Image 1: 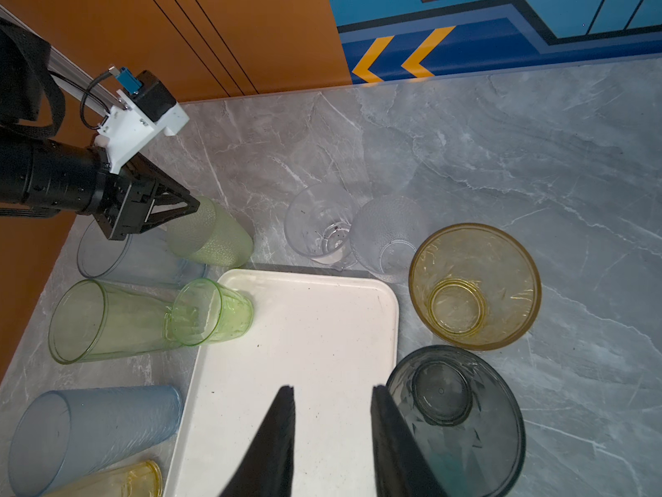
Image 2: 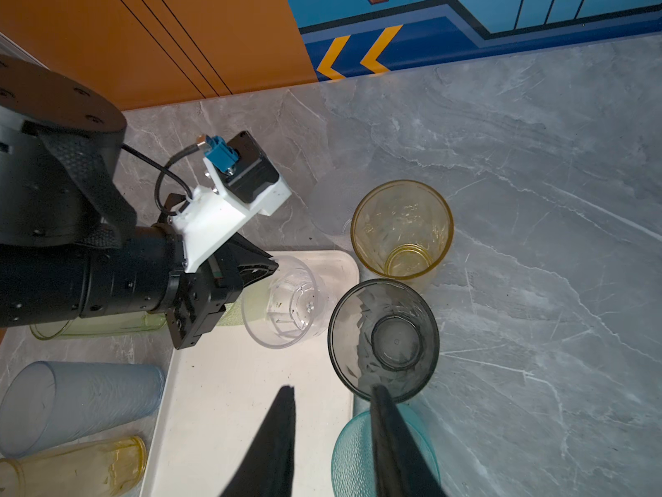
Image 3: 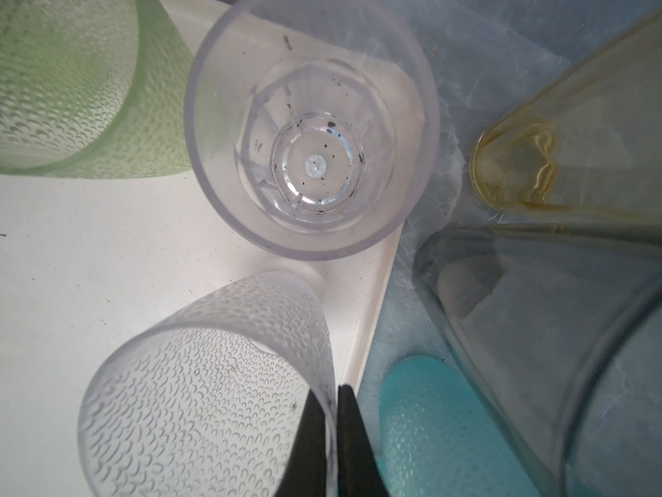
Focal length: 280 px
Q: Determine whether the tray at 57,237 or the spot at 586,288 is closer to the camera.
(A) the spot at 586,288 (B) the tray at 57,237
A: (A)
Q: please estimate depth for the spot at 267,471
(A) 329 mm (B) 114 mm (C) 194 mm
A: (B)
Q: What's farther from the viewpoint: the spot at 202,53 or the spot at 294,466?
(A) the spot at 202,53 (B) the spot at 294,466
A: (A)
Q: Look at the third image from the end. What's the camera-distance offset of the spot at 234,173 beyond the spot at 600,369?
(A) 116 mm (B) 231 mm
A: (B)
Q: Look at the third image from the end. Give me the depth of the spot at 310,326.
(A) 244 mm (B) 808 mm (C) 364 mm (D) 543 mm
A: (C)
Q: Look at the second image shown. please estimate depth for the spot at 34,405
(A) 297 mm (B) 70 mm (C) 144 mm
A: (A)
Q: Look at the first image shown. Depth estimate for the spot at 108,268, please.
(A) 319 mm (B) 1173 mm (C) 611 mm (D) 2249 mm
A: (A)
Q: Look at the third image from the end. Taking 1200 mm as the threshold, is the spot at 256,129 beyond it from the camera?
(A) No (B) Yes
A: (A)
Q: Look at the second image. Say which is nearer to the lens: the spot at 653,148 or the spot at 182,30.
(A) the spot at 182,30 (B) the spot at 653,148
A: (B)
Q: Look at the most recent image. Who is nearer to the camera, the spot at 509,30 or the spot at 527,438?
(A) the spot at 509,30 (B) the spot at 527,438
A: (B)
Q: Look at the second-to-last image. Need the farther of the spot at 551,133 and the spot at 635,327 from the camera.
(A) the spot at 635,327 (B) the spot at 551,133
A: (B)
